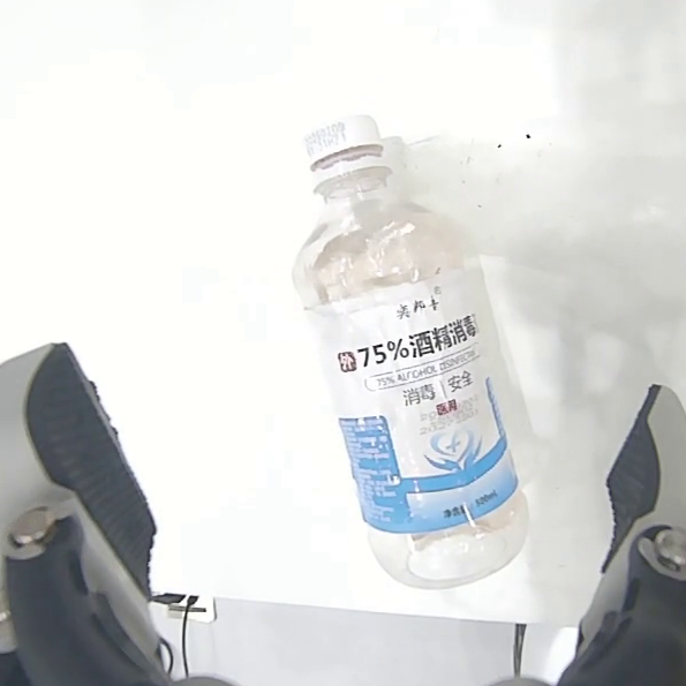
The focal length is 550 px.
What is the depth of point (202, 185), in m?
0.26
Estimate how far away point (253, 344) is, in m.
0.27
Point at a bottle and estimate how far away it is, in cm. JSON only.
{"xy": [392, 288], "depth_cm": 18.4}
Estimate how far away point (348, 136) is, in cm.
19.2
